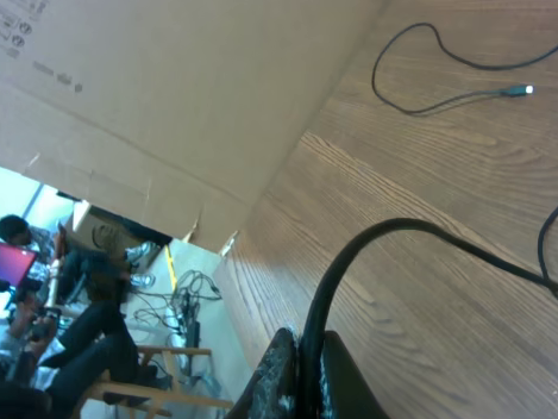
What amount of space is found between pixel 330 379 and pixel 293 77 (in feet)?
2.803

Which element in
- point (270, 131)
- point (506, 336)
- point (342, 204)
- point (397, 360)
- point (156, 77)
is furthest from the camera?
point (270, 131)

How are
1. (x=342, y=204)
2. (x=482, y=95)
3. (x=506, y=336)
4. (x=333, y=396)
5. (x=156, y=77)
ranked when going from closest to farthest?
1. (x=333, y=396)
2. (x=506, y=336)
3. (x=482, y=95)
4. (x=342, y=204)
5. (x=156, y=77)

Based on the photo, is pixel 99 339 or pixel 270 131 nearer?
pixel 270 131

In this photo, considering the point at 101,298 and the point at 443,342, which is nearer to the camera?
the point at 443,342

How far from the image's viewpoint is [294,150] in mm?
924

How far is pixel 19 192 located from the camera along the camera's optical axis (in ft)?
12.691

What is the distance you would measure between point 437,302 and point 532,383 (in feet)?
0.453

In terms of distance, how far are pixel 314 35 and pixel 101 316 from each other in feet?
6.151

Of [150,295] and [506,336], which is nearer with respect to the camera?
[506,336]

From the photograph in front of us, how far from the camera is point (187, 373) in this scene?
2580 mm

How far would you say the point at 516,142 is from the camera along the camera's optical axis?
47.5cm

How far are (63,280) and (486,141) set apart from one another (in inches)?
151.54

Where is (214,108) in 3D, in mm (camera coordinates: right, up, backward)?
(-132, 211, -826)

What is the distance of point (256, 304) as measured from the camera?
790mm

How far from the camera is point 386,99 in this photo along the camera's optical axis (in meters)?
0.725

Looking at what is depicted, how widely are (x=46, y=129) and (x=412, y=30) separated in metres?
0.718

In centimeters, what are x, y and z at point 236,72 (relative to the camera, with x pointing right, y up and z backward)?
(-8.6, 28.5, -80.8)

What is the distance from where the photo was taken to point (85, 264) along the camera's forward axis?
3.712 m

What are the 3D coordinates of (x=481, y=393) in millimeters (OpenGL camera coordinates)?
(218, -198, -394)

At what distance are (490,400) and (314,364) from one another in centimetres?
41.0

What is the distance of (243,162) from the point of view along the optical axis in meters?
0.900

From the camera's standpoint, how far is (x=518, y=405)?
0.363 m
